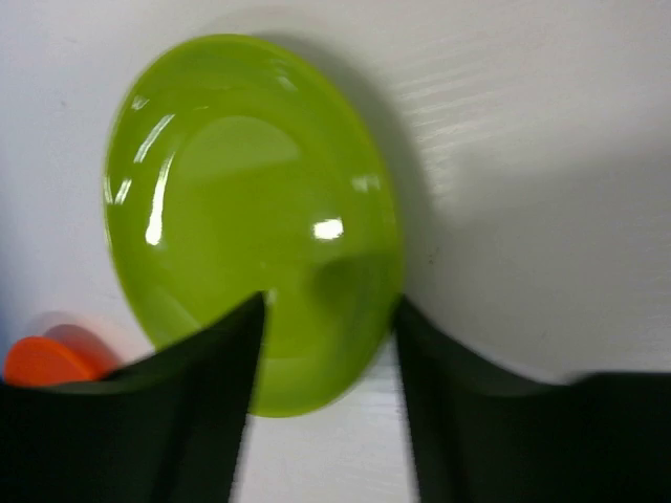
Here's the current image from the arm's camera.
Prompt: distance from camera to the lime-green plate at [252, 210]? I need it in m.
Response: Approximately 0.163 metres.

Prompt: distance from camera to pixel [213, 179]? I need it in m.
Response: Approximately 0.168 metres.

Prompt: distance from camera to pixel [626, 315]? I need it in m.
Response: Approximately 0.117 metres.

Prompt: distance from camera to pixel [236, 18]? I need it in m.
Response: Approximately 0.157 metres.

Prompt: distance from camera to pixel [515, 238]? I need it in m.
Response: Approximately 0.126 metres.

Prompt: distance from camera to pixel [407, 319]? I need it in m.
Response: Approximately 0.114 metres.

